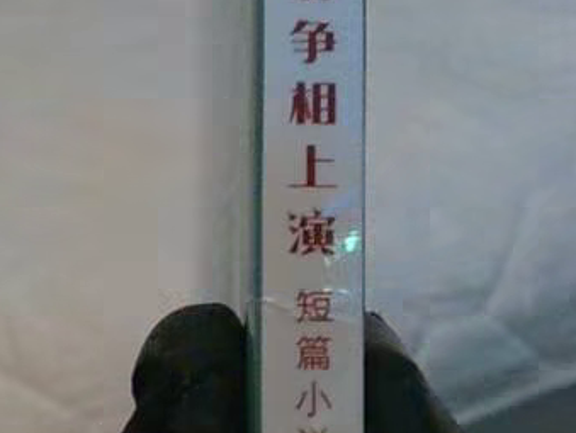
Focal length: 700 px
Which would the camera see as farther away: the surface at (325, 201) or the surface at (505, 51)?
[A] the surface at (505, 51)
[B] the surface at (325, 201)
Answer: A
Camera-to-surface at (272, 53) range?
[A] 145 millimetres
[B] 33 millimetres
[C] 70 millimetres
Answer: C
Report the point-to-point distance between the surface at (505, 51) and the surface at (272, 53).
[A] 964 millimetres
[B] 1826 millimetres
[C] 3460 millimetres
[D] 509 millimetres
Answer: D
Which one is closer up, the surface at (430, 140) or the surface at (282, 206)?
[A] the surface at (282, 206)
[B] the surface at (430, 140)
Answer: A
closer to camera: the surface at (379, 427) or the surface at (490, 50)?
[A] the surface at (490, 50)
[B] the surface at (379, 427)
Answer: B
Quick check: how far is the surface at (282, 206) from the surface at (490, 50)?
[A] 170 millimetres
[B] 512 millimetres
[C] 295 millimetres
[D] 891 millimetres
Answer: B
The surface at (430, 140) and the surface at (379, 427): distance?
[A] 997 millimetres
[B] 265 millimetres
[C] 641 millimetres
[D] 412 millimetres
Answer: D
